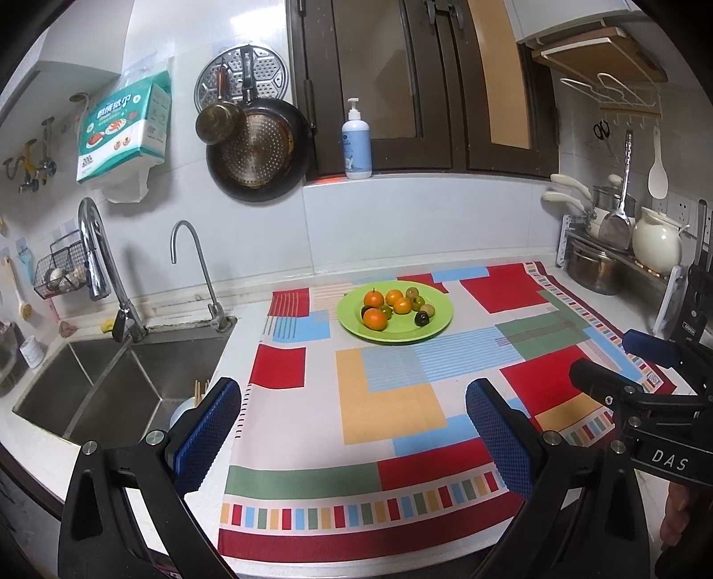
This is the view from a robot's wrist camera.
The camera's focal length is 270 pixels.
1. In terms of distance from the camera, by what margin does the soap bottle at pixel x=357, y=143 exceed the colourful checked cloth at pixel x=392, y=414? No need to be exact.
18 cm behind.
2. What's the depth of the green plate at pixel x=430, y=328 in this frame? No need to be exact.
Approximately 45 cm.
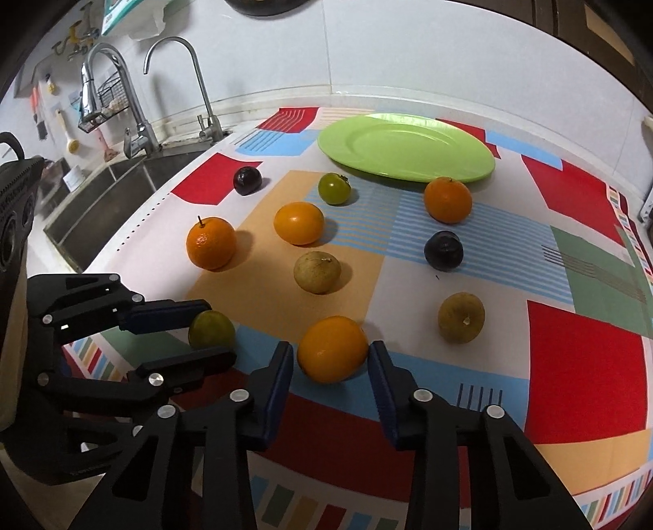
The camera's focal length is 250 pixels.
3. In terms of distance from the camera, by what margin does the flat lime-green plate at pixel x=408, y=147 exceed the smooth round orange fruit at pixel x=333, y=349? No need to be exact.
16 cm behind.
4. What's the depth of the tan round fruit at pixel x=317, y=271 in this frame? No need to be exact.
Approximately 14 cm.
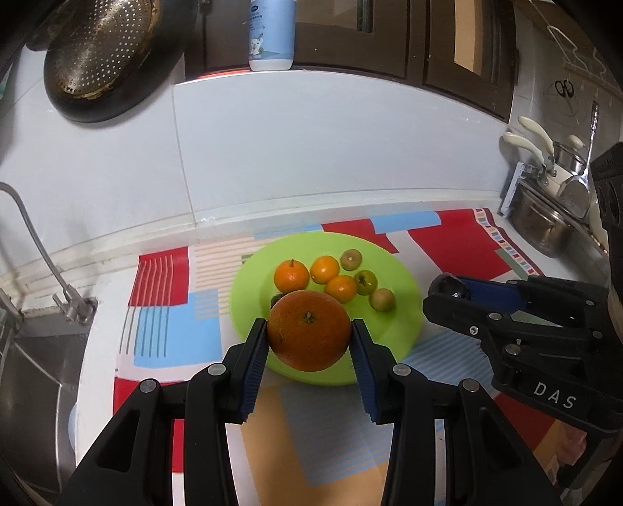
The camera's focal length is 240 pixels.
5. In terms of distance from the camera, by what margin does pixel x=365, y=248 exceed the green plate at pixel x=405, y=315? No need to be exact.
8 cm behind.
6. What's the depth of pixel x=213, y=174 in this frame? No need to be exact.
Approximately 28 cm.
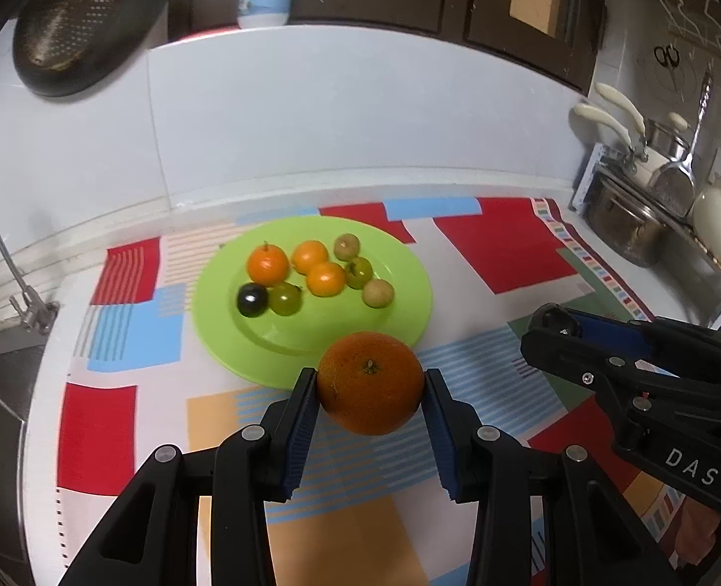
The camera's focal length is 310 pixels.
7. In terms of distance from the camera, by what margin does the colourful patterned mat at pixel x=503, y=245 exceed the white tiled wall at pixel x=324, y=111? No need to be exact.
7 cm behind.
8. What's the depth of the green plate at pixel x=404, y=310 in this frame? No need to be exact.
Approximately 26 cm.
